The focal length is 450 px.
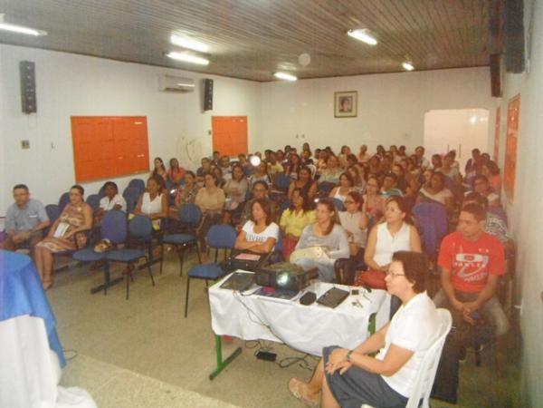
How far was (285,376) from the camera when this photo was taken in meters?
3.59

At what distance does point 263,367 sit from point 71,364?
153 centimetres

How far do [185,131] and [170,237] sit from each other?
526cm

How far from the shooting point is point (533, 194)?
3.18 meters

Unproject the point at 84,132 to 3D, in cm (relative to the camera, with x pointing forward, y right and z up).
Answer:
(827, -346, 132)

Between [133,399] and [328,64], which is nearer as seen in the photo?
[133,399]

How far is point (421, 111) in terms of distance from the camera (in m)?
12.1

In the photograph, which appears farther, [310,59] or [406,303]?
[310,59]

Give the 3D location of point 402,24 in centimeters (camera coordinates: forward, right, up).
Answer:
(605, 177, 243)

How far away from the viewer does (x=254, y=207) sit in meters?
4.77

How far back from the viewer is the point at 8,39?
661 centimetres

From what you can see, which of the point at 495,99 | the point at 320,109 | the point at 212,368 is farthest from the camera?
the point at 320,109

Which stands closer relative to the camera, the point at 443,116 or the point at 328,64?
the point at 328,64

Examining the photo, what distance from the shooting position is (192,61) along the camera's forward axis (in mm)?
8789

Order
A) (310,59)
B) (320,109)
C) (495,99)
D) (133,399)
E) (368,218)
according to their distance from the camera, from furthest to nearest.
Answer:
(320,109) → (495,99) → (310,59) → (368,218) → (133,399)

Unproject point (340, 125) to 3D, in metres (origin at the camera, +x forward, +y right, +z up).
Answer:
(13.27, 2.06, 2.33)

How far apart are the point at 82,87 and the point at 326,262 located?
619cm

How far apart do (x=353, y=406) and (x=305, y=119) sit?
11868mm

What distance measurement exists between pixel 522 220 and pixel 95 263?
17.7 ft

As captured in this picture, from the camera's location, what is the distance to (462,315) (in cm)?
363

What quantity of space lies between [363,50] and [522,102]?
169 inches

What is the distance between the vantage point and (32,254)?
6129 mm

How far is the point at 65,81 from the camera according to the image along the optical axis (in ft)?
25.8
